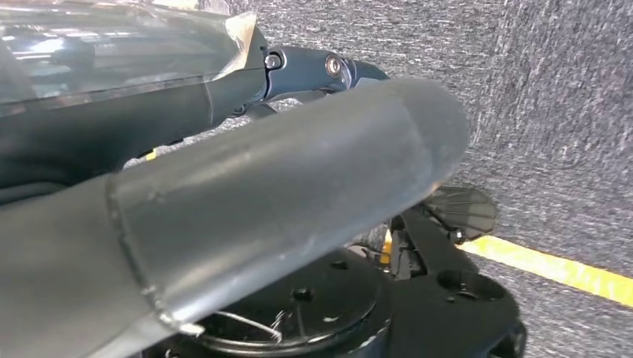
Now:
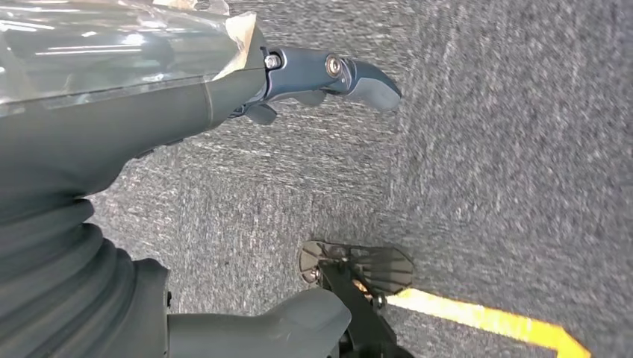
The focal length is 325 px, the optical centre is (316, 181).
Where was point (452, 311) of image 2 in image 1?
[540, 265]
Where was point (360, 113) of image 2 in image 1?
[448, 33]
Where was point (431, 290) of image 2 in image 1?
[515, 239]
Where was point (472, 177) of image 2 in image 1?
[590, 107]
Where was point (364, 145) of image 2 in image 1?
[450, 71]
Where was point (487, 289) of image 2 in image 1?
[589, 243]
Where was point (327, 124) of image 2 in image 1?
[406, 48]
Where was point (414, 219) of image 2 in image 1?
[503, 158]
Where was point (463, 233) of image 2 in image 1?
[567, 176]
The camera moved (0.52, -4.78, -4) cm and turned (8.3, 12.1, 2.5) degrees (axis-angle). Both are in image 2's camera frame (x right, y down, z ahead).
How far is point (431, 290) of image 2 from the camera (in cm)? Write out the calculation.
In image 1: (515, 239)
Lens distortion: small
Corrected for the turn = (515, 239) rotated by (-8.3, -12.1, -2.5) degrees = (438, 274)
Parallax in y = 274 − 290 = -16 px
Pixels from centre = 274 − 181 = 93 px
Depth = (focal length × move down − pixels from centre × move ahead) ÷ parallax = (325 × (-4.78) − 93 × (-4)) ÷ (-16) = (-1553.5 − (-372)) ÷ (-16) = -1181.5 ÷ (-16) = 73.8 cm
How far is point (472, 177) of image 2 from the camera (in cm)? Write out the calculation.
In image 1: (590, 107)
Lens distortion: small
Corrected for the turn = (590, 107) rotated by (-8.3, -12.1, -2.5) degrees = (483, 153)
Parallax in y = 153 − 177 = -24 px
Pixels from centre = 153 − 181 = -28 px
Depth = (focal length × move down − pixels from centre × move ahead) ÷ parallax = (325 × (-4.78) − (-28) × (-4)) ÷ (-24) = (-1553.5 − 112) ÷ (-24) = -1665.5 ÷ (-24) = 69.4 cm
